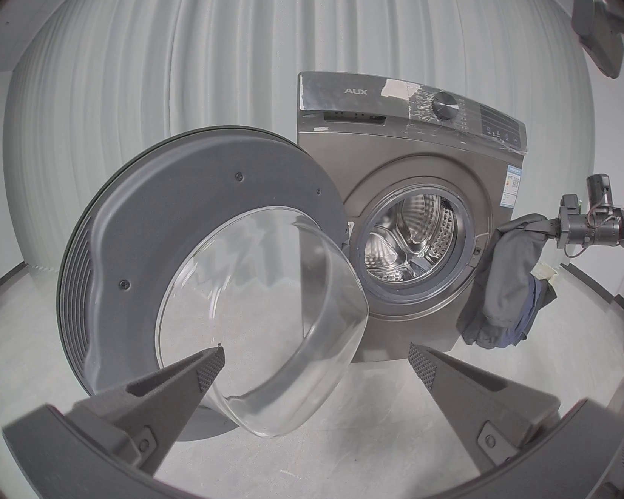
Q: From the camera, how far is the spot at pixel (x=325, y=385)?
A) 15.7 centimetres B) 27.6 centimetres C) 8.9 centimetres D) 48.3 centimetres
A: B
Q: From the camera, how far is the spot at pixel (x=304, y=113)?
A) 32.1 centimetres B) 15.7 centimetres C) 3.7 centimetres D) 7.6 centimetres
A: A
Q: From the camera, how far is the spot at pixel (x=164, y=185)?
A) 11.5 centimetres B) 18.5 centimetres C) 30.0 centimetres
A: A
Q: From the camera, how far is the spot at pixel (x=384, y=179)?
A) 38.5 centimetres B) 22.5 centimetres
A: A
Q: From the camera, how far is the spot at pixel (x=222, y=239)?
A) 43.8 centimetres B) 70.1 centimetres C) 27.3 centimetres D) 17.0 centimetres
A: D
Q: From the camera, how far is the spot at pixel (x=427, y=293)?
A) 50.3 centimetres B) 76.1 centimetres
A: A
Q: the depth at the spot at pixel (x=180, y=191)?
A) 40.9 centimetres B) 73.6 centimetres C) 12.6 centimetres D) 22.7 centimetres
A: C
